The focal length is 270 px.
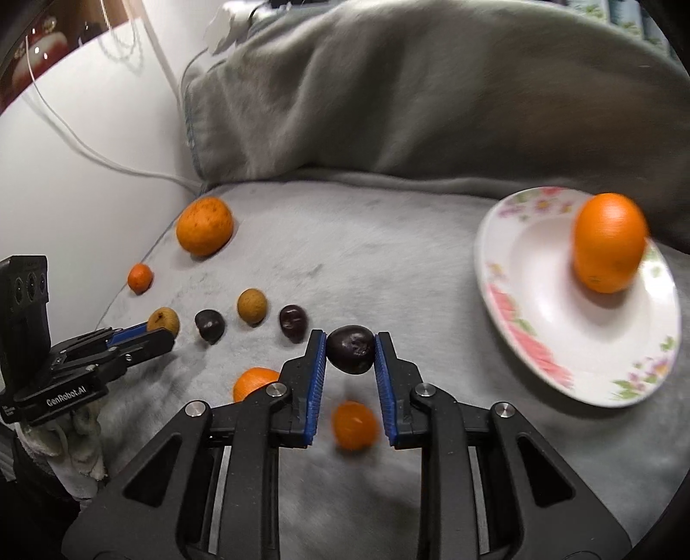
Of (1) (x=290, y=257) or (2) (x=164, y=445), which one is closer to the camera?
(2) (x=164, y=445)

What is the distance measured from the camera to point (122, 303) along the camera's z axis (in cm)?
27.6

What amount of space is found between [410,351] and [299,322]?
0.07m

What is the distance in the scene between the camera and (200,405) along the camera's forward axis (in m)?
0.07

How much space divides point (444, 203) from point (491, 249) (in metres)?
0.09

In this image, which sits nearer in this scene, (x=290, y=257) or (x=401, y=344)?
(x=401, y=344)

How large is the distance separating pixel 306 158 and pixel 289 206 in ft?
0.21

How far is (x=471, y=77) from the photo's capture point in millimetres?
148

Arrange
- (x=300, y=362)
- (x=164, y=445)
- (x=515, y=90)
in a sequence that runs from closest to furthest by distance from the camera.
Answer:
1. (x=164, y=445)
2. (x=300, y=362)
3. (x=515, y=90)

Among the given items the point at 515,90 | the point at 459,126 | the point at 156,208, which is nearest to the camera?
the point at 515,90

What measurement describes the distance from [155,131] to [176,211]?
149 millimetres

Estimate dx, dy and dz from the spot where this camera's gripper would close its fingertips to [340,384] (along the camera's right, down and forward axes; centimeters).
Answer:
(-0.5, 3.2, 2.2)

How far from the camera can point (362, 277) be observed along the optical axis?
20.1cm

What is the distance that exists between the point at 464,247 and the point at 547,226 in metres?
0.08

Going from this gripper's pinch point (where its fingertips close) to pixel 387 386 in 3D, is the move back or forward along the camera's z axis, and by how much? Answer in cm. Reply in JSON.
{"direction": "back", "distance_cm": 4.6}

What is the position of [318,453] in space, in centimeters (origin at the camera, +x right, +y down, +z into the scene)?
(-1.6, 10.3, 12.5)

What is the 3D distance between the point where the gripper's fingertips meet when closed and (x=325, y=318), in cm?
6.0

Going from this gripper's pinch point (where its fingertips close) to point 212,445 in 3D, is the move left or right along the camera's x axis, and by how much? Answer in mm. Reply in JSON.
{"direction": "left", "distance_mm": 42}

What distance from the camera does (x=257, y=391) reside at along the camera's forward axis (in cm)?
7.5

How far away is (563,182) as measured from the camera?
17.7 cm

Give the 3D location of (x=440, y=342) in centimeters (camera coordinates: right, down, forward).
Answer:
(5.8, 4.3, 15.2)

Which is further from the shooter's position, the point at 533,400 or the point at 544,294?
the point at 544,294

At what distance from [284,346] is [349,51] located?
0.827 feet

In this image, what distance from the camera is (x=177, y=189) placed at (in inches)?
14.83

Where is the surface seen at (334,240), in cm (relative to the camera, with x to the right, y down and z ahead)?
(-1.1, -2.9, 23.7)

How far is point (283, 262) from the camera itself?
236mm

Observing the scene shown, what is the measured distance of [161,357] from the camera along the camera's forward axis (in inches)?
7.80
